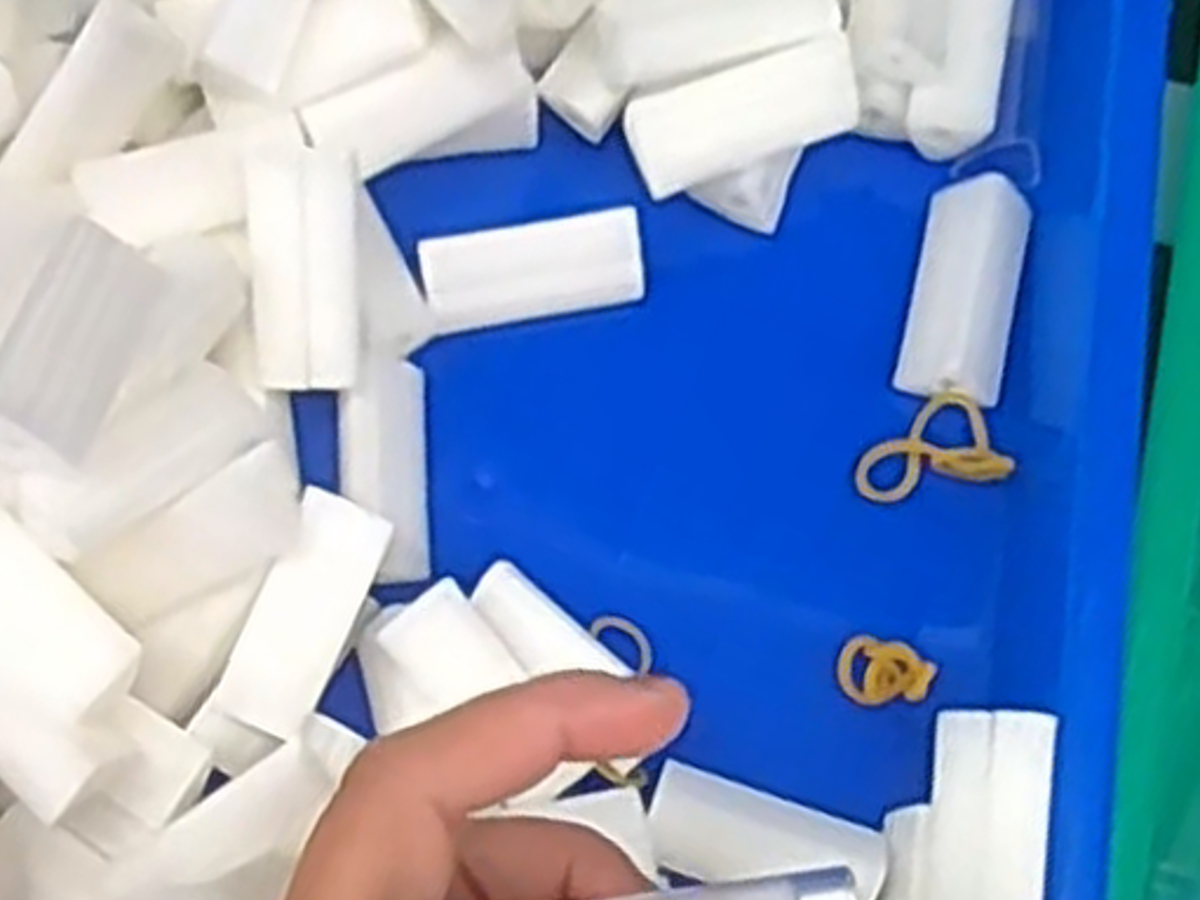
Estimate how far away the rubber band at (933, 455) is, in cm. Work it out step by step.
Opposite edges: (854, 492), (1014, 459)
Physical size ≈ 3.3 cm
Size in pixels = sqrt((1014 - 854)^2 + (492 - 459)^2) = 163 px
Focal length ≈ 1640 px
Depth = focal length * physical size / size in pixels = 1640 * 3.3 / 163 = 33.2 cm
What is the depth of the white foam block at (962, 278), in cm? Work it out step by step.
Opposite edges: (986, 173), (944, 397)
Physical size ≈ 4.7 cm
Size in pixels = sqrt((986 - 944)^2 + (397 - 173)^2) = 228 px
Depth = focal length * physical size / size in pixels = 1640 * 4.7 / 228 = 33.8 cm
